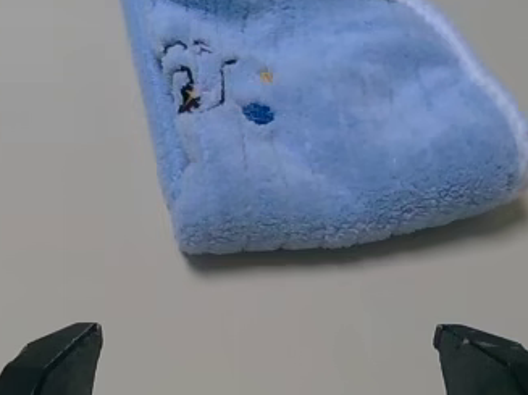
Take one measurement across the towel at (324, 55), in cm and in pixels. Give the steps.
True span ~ 11.9 cm
Edge pixels: (145, 92), (453, 29)
Apparent span = sqrt((453 - 145)**2 + (92 - 29)**2) = 314 px
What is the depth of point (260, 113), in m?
0.218
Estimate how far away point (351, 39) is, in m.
0.238
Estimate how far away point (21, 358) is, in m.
0.101
